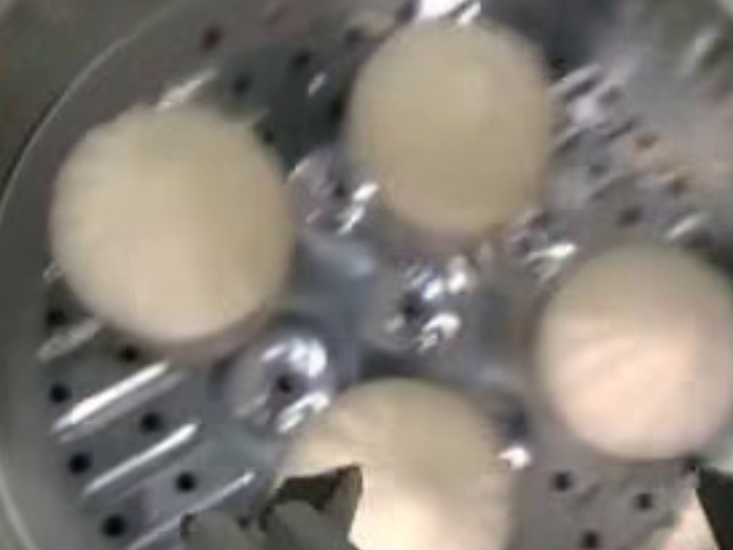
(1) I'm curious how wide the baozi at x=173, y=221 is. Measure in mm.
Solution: 75
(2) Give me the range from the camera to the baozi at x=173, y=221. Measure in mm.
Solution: 273
